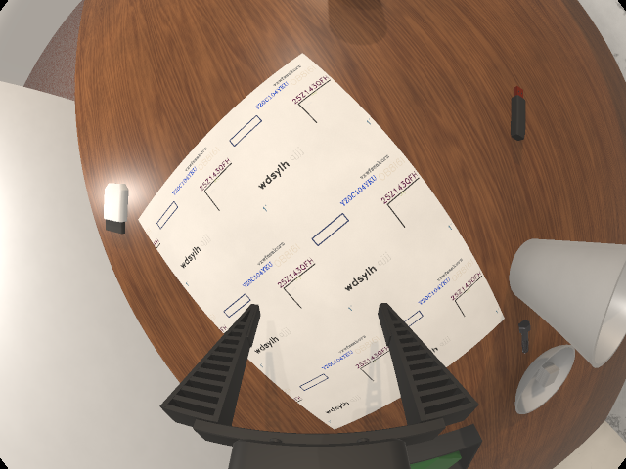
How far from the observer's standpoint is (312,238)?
17.4 cm

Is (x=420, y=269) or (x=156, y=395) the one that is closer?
(x=420, y=269)

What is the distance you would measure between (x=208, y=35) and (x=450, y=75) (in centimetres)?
22.2

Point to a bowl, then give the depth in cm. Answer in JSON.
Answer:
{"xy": [534, 382], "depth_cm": 16.8}

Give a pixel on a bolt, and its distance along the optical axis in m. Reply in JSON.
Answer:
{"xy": [523, 329], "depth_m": 0.156}

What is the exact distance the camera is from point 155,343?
206mm

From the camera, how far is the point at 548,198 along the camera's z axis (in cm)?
14.8

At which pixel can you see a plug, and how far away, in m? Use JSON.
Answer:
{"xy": [115, 207], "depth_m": 0.176}

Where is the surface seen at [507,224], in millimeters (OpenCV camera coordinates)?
(166, -9, 157)

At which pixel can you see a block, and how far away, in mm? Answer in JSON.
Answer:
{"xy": [438, 462], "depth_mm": 168}

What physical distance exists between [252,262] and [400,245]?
113 mm

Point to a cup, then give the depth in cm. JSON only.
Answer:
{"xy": [558, 290], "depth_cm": 9.6}

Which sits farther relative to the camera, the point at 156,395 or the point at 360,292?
the point at 156,395

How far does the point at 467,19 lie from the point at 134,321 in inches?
31.15

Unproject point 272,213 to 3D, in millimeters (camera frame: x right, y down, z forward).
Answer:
(-30, -15, 174)

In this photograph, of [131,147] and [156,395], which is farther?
[156,395]

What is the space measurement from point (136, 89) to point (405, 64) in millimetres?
262

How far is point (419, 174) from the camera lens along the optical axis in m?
0.160

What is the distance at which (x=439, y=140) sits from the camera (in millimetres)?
155

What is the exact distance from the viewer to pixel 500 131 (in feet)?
0.483

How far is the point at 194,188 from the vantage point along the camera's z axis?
17.7 cm

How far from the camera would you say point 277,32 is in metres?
0.153
